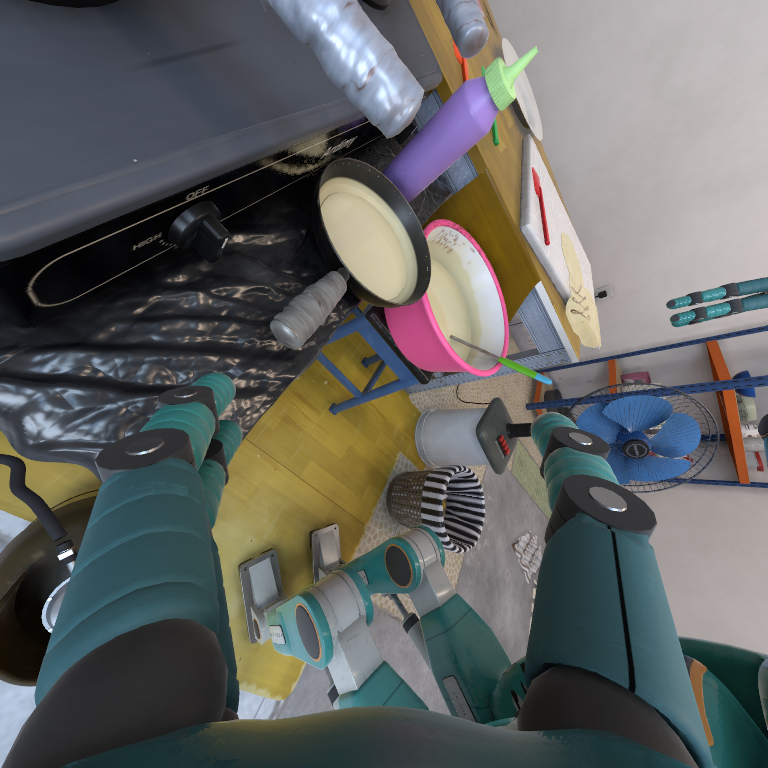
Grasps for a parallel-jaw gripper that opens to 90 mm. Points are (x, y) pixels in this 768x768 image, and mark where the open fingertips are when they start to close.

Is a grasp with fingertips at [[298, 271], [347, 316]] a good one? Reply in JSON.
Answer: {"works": true}

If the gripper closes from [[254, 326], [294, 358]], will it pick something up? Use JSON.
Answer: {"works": false, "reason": "off_balance"}

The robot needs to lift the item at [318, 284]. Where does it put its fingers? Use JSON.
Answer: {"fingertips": [[284, 291], [325, 332]]}

